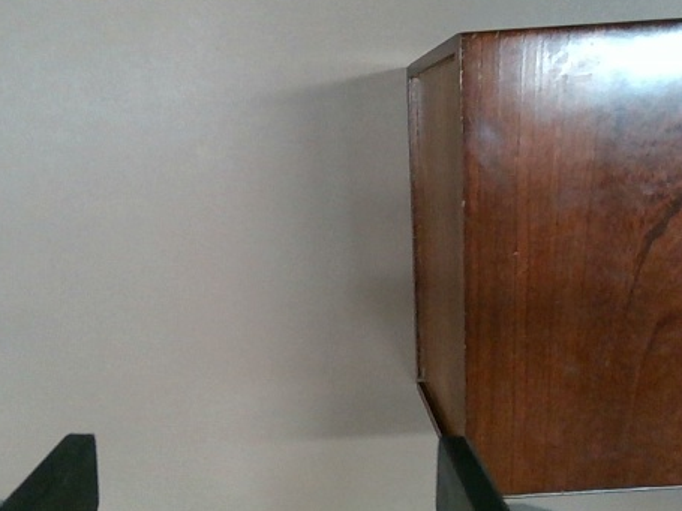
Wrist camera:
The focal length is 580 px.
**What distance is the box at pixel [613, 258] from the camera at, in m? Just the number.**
0.421

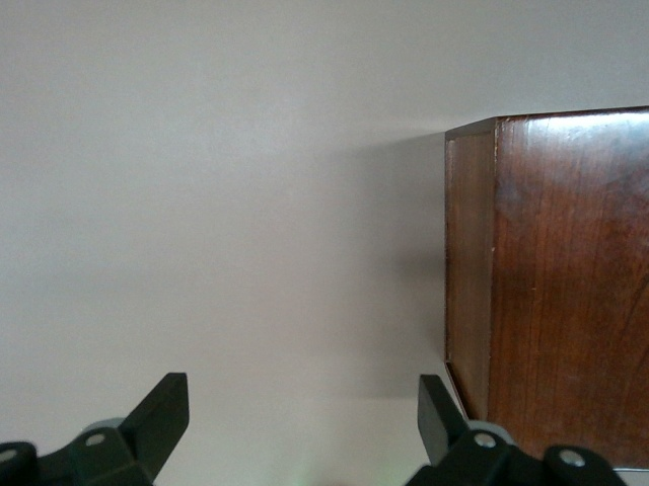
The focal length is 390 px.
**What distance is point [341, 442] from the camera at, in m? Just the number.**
0.651

